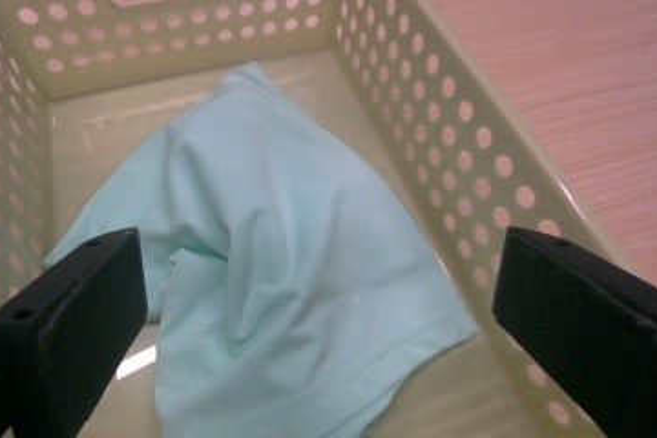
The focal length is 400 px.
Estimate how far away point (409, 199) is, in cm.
22.4
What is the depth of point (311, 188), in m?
0.186
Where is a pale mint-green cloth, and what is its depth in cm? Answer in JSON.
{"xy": [307, 305], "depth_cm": 15.1}
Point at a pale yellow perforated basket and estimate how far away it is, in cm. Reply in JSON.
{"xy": [57, 79], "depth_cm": 24.2}
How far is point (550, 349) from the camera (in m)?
0.076
